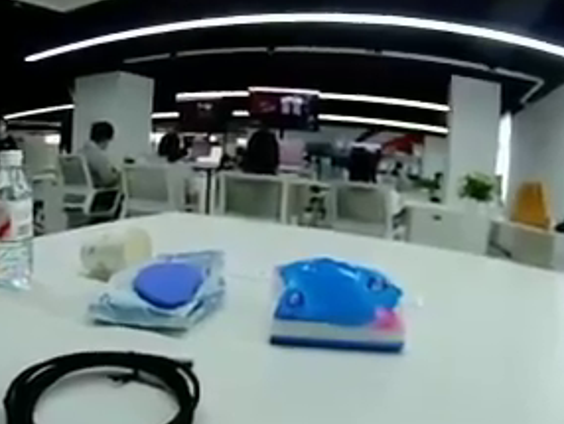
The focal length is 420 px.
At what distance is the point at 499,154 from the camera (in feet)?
17.745

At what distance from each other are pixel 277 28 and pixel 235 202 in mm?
3081

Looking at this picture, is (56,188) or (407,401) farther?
(56,188)

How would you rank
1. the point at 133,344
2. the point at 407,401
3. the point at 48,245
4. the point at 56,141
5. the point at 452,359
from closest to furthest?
1. the point at 407,401
2. the point at 133,344
3. the point at 452,359
4. the point at 48,245
5. the point at 56,141

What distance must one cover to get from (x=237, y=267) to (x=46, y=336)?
36.1 cm

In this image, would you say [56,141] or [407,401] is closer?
[407,401]

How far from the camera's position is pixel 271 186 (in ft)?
10.415

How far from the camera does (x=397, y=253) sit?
3.065 ft

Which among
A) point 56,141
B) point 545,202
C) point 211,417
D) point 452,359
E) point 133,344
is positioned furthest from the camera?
point 56,141

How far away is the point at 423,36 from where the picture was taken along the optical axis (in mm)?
4854

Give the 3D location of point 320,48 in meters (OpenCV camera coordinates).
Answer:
(0.604, -2.286, 5.530)

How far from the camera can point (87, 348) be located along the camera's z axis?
0.323m

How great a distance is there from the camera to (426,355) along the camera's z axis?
38.3 cm

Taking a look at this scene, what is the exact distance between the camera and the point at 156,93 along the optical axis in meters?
5.945

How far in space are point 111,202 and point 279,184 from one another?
5.545 feet

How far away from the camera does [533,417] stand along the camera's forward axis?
0.887 ft

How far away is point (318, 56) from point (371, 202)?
3.281m

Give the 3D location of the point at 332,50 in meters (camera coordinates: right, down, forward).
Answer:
(0.763, -2.256, 5.517)

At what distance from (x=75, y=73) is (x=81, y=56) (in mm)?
306

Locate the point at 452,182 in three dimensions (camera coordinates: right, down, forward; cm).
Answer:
(229.7, -46.9, 531.6)

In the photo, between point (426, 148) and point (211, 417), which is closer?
point (211, 417)

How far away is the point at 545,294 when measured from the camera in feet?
2.307

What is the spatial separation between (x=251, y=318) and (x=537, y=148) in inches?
227.78
